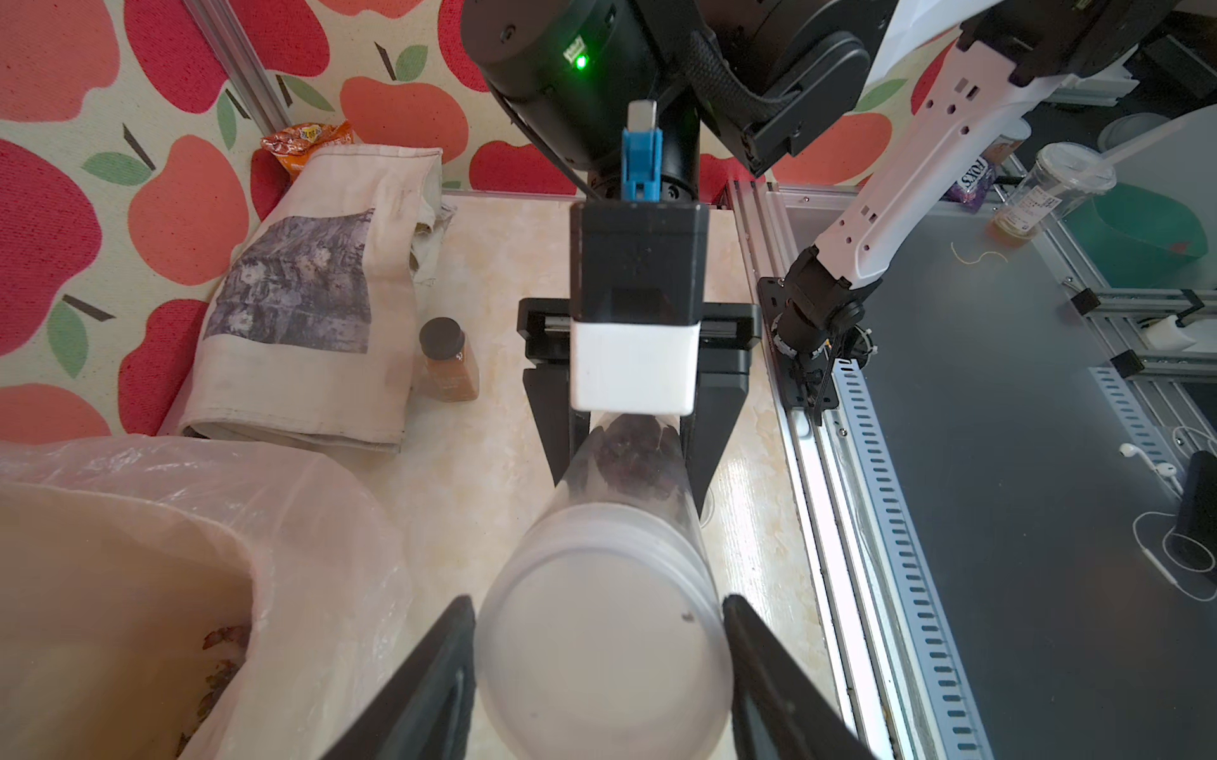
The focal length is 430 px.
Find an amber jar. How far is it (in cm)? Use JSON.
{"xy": [441, 336], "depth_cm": 43.7}
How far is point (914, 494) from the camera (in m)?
0.49
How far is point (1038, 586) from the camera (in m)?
0.45
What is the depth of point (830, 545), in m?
0.46
